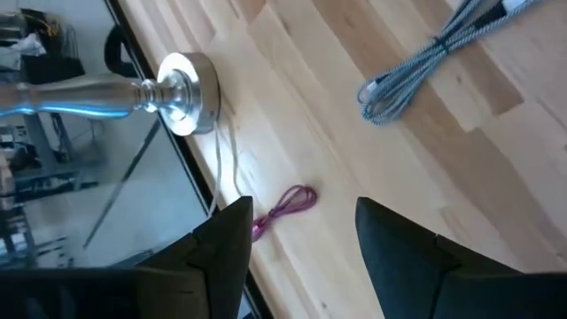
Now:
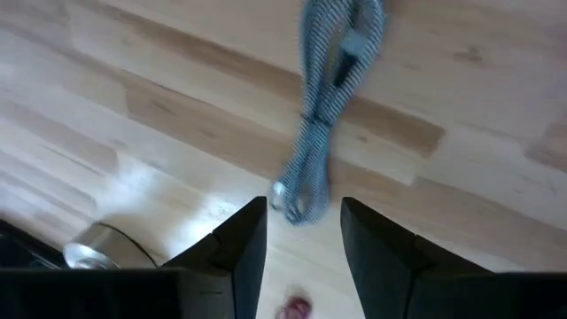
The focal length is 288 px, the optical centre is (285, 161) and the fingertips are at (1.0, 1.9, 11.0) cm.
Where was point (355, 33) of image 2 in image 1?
out of view
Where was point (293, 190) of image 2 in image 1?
[379, 93]
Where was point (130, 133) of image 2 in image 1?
out of view
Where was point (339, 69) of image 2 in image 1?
[487, 14]
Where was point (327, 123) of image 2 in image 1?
[446, 50]
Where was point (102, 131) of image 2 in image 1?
out of view
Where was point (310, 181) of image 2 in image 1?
[396, 93]
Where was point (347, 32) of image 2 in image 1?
out of view
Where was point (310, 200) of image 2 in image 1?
[386, 108]
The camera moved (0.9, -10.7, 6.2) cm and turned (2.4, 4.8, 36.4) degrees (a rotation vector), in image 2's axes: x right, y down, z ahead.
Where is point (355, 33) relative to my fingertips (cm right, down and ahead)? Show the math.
Same point in image 1: out of view, so can't triangulate
Depth ≈ 14.3 cm
Right of the camera = (x - centre x) × depth / focal length = (355 - 285) × 14.3 / 288 = 3.5 cm
Down from the camera = (y - centre y) × depth / focal length = (33 - 161) × 14.3 / 288 = -6.4 cm
From the fingertips = (right, down, depth) - fingertips = (3.5, -6.4, 14.3) - (1.0, 1.9, 11.0) = (2.5, -8.3, 3.3) cm
Between the fingers? no
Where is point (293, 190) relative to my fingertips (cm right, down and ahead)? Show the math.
Same point in image 1: (379, 93)
Lens distortion: small
Corrected for the turn = (379, 93) rotated by (-2.4, -4.8, -36.4) degrees = (301, 72)
Shift in y = 72 - 190 = -118 px
Pixels from centre = 72 - 161 = -89 px
Depth = (focal length × move down - pixels from centre × move ahead) / shift = (288 × (-10.7) - (-89) × 6.2) / (-118) = (-3081.6 - (-551.8)) / (-118) = -2529.8 / (-118) = 21.4 cm
Right of the camera = (x - centre x) × depth / focal length = (293 - 285) × 21.4 / 288 = 0.6 cm
Down from the camera = (y - centre y) × depth / focal length = (190 - 161) × 21.4 / 288 = 2.2 cm
From the fingertips = (right, down, depth) - fingertips = (0.6, 2.2, 21.4) - (1.0, 1.9, 11.0) = (-0.4, 0.3, 10.4) cm
Between the fingers? no
